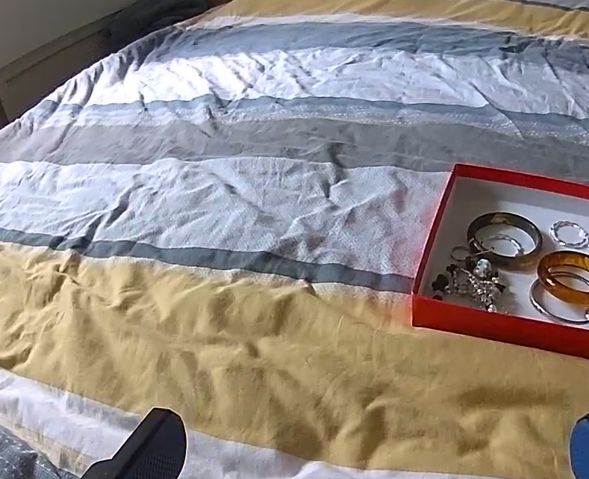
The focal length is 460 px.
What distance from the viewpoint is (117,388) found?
342 millimetres

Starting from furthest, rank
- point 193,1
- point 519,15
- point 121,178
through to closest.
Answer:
point 193,1
point 519,15
point 121,178

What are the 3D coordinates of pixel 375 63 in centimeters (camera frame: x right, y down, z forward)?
(16.3, -38.5, 94.2)

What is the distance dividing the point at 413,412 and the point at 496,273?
161 millimetres

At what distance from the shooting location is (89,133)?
2.708 feet

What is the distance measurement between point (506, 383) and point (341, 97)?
2.000 feet

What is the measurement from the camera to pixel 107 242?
0.516 metres

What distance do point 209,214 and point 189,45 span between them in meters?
1.032

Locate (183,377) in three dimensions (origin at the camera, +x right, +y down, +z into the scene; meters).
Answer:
(-0.090, 0.105, 0.344)

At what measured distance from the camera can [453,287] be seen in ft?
1.253

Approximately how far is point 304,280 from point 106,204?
12.80 inches

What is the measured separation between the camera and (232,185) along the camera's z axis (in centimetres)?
57.1

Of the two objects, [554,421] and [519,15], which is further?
[519,15]

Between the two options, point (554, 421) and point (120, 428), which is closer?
point (554, 421)

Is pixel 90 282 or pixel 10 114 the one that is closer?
pixel 90 282

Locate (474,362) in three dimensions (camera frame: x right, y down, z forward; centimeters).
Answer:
(12.8, 8.8, 30.4)

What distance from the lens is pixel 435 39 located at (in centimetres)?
107.4

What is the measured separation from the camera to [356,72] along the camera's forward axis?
2.953ft

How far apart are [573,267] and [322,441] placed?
28.5 cm

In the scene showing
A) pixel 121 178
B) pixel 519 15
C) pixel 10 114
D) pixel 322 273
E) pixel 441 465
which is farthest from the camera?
pixel 10 114

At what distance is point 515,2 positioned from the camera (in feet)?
4.170

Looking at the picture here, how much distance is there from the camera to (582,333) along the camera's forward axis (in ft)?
0.932

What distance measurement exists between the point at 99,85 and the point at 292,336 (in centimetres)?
103.2
